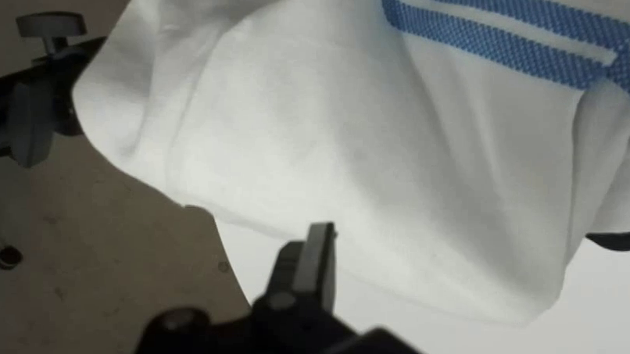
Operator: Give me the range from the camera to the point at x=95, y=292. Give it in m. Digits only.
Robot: 1.853
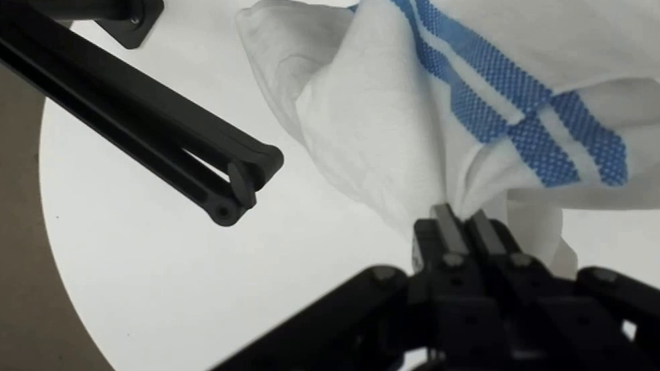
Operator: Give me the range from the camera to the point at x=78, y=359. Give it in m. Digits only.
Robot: 1.858
